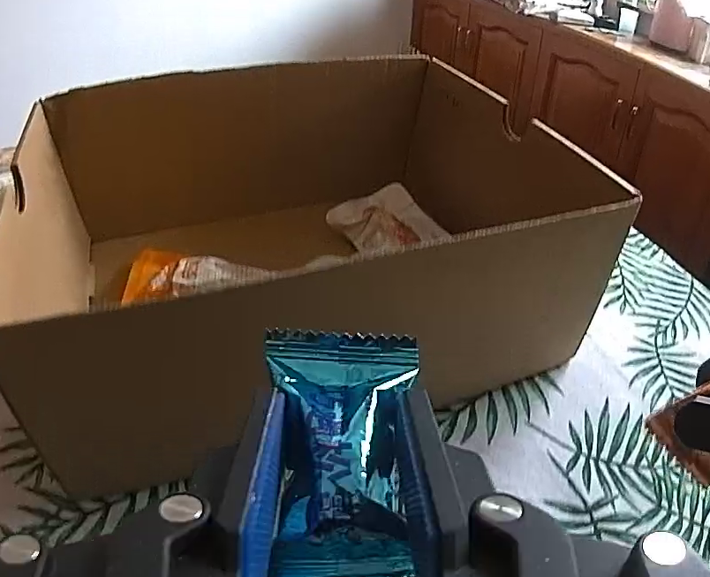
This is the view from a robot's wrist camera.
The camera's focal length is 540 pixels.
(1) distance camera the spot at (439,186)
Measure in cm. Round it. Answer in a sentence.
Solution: Along the camera's viewing axis, the spot at (439,186) is 42 centimetres out.
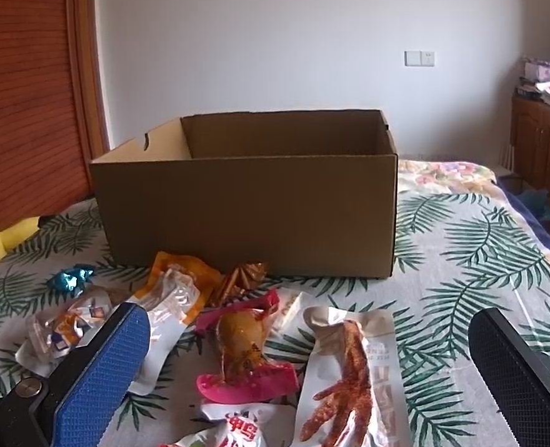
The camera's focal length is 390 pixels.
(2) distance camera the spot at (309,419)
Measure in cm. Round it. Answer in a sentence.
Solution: Along the camera's viewing axis, the spot at (309,419) is 20 centimetres out.
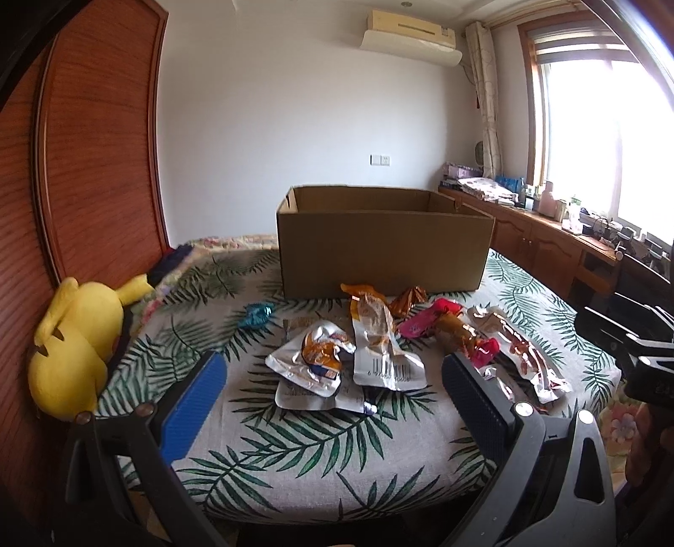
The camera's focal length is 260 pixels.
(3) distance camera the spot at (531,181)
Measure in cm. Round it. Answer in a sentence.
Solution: Along the camera's viewing axis, the spot at (531,181) is 141 centimetres out.
